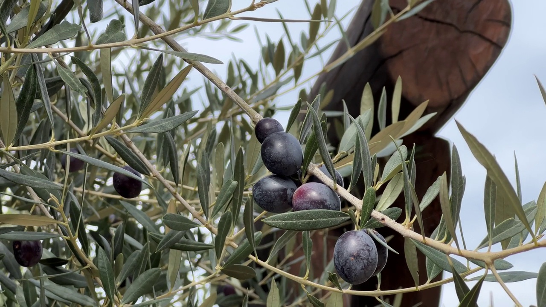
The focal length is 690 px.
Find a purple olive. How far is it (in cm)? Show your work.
Location: (315, 198)
Edge pixels: (292, 196), (339, 199)
Size in the image = √((339 - 292)² + (199 - 196)²) = 47 px
Physical size ≈ 2.4 cm
Depth = focal length × physical size / size in the image = 690 × 2.4 / 47 = 35.2 cm
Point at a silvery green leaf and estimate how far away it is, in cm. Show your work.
Location: (56, 34)
Edge pixels: (27, 47), (79, 25)
Size in the image = √((79 - 27)² + (47 - 25)²) = 56 px
Physical size ≈ 3.0 cm
Depth = focal length × physical size / size in the image = 690 × 3.0 / 56 = 37.0 cm
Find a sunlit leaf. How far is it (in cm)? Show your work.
Location: (307, 220)
Edge pixels: (263, 221), (349, 218)
Size in the image = √((349 - 263)² + (221 - 218)²) = 86 px
Physical size ≈ 4.1 cm
Depth = focal length × physical size / size in the image = 690 × 4.1 / 86 = 32.9 cm
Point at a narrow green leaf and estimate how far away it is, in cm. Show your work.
Location: (495, 175)
Edge pixels: (457, 122), (536, 240)
Size in the image = √((536 - 457)² + (240 - 122)²) = 142 px
Physical size ≈ 5.8 cm
Depth = focal length × physical size / size in the image = 690 × 5.8 / 142 = 28.2 cm
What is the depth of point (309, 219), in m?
0.327
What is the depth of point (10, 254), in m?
0.495
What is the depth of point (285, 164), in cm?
37.1
